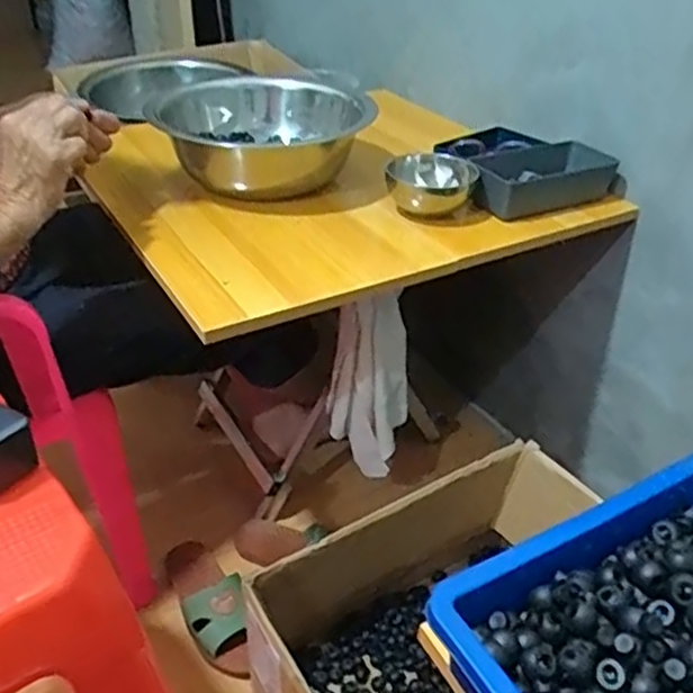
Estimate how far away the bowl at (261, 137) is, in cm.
95.2
